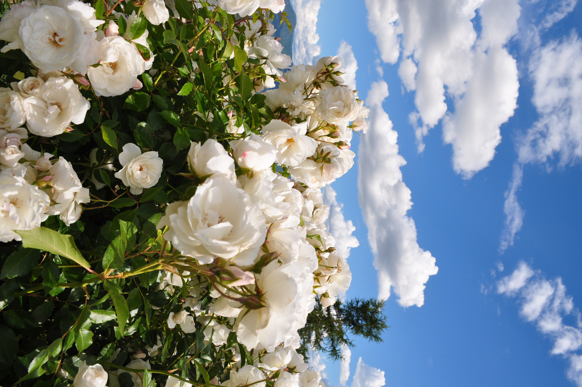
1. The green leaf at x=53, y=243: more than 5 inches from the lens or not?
yes
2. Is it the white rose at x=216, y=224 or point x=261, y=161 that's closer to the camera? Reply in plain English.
It looks like the white rose at x=216, y=224 is nearer.
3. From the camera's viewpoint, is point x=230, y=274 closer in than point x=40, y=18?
yes
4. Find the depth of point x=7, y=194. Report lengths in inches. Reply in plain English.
The camera is 10.4 inches from point x=7, y=194.
